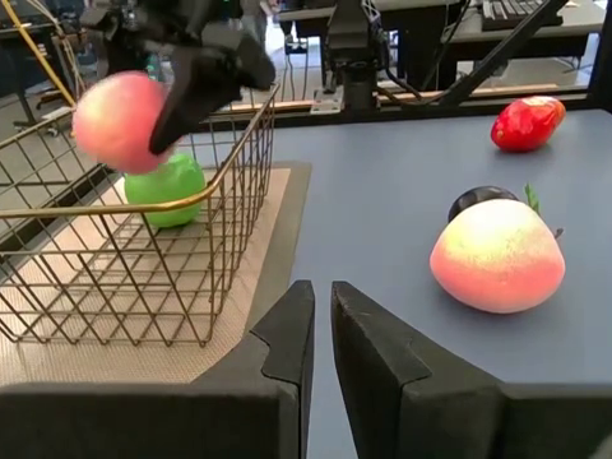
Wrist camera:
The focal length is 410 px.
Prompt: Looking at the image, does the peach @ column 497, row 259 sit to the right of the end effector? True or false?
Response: True.

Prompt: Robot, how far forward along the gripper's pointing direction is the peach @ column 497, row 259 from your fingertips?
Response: ~144 mm.

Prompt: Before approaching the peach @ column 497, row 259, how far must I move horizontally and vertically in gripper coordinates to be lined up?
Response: Right: 126 mm, down: 49 mm.

